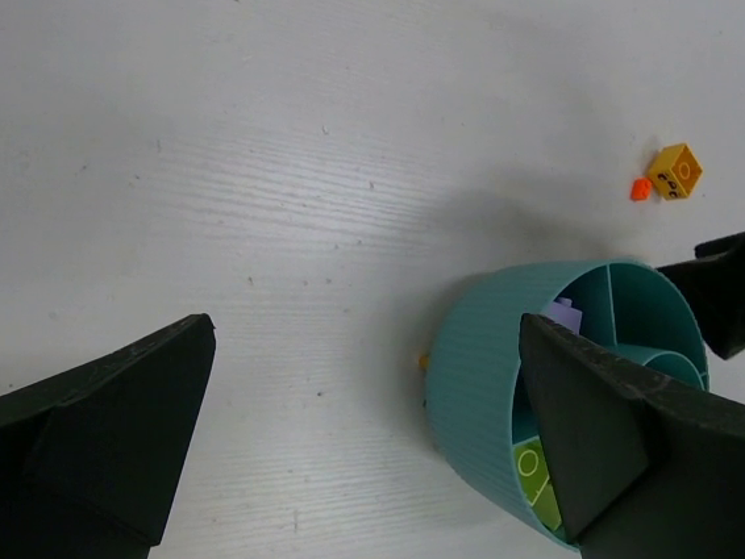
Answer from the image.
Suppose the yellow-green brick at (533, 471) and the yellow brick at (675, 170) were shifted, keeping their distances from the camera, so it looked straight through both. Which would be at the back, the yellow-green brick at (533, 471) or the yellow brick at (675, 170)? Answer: the yellow brick
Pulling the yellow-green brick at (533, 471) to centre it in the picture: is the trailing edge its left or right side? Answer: right
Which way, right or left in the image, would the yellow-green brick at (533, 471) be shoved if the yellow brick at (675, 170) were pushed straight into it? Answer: left
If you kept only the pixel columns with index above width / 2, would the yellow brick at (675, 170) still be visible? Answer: yes
